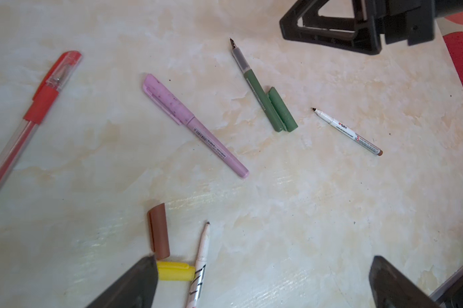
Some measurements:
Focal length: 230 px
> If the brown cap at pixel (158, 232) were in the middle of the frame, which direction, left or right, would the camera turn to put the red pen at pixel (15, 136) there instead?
left
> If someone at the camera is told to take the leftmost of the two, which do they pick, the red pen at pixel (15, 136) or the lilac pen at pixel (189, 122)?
the red pen
